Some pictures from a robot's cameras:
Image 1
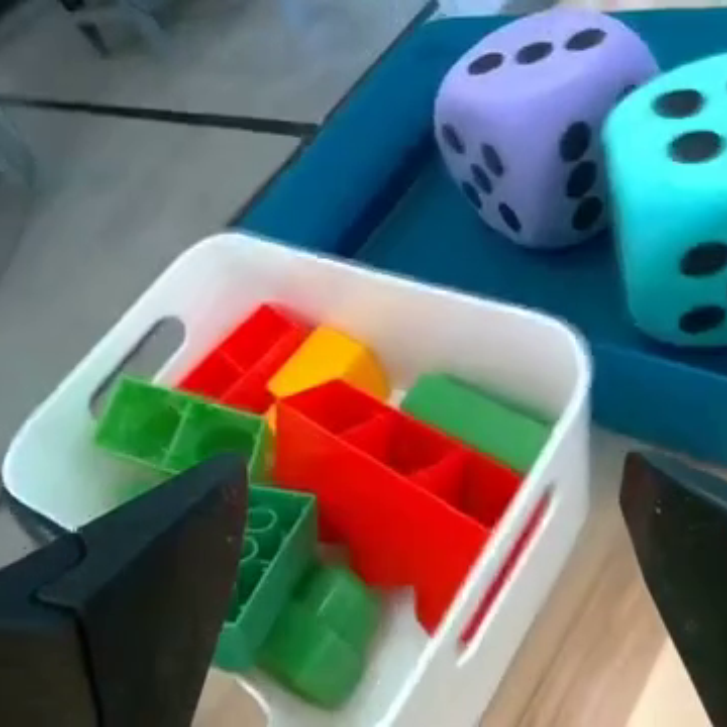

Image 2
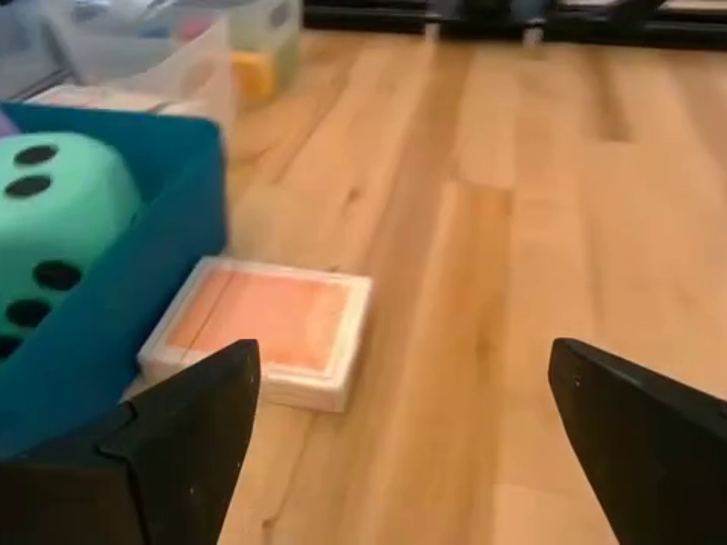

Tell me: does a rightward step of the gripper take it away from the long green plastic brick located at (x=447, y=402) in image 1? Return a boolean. False
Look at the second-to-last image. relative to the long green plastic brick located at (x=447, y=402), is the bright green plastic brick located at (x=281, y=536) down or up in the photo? down
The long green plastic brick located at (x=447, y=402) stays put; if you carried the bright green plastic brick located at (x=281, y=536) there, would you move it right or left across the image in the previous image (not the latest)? right
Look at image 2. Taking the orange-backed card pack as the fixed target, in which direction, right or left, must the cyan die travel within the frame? right
